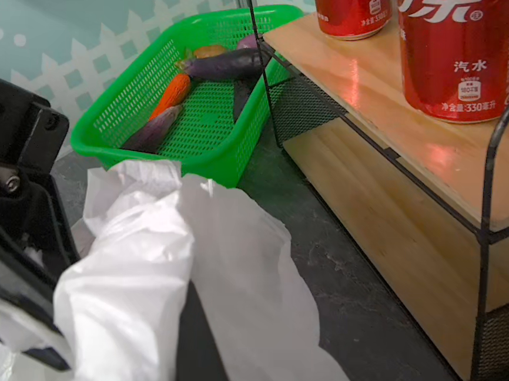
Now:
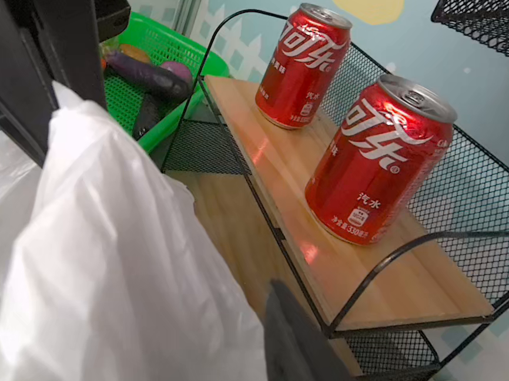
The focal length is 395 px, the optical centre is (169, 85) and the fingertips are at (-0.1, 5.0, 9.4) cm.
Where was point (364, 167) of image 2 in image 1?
[441, 33]
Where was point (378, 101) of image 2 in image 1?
out of view
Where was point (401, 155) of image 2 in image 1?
out of view
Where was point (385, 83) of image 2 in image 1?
out of view
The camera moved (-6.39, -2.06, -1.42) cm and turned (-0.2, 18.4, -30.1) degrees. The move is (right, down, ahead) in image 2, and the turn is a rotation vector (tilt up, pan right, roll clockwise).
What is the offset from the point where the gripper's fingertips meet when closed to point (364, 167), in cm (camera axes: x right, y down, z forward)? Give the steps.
Match in image 1: (441, 33)
Lens distortion: small
Corrected for the turn = (441, 33) rotated by (0.2, -18.4, 30.1) degrees = (279, 132)
Disparity in x = 279 - 364 = -85 px
Pixels from centre = 279 - 169 = 110 px
Depth = (focal length * move right - pixels from centre * move ahead) / disparity = (395 * (-6.39) - 110 * (-1.42)) / (-85) = (-2524.05 - (-156.2)) / (-85) = -2367.85 / (-85) = 27.9 cm
Right of the camera: about 13.7 cm
Down from the camera: about 5.5 cm
From the fingertips = (right, down, depth) - fingertips = (13.7, 5.5, 27.9) - (-0.1, 5.0, 9.4) = (13.8, 0.5, 18.5) cm
Would the fingertips close on that exact spot? no
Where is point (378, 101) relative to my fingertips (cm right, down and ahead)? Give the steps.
Match in image 1: out of view, so can't triangulate
Estimated depth: about 27.2 cm
Right of the camera = (x - centre x) * depth / focal length = (378 - 169) * 27.2 / 395 = 14.4 cm
Down from the camera = (y - centre y) * depth / focal length = (101 - 85) * 27.2 / 395 = 1.1 cm
From the fingertips = (right, down, depth) - fingertips = (14.4, 1.1, 27.2) - (-0.1, 5.0, 9.4) = (14.5, -3.9, 17.8) cm
Would the fingertips close on that exact spot? no
